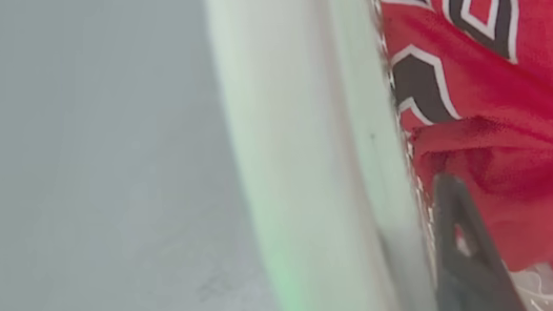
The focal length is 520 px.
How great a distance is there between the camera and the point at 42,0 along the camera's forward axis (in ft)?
0.83

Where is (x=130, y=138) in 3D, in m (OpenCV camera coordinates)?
(-0.061, -0.008, 0.251)

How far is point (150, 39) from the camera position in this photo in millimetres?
243

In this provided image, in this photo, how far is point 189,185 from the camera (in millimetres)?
247

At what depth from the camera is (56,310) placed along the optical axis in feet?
0.89

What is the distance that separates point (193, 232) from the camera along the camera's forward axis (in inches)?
9.80

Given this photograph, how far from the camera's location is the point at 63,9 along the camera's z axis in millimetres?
252

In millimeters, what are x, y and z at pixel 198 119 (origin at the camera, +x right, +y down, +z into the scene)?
(-32, -16, 242)

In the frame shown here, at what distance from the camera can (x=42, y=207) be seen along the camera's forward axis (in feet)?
0.87

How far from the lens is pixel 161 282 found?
256 millimetres

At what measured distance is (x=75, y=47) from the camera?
0.25 m

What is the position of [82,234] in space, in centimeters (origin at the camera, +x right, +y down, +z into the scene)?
(-8.4, 3.6, 26.3)
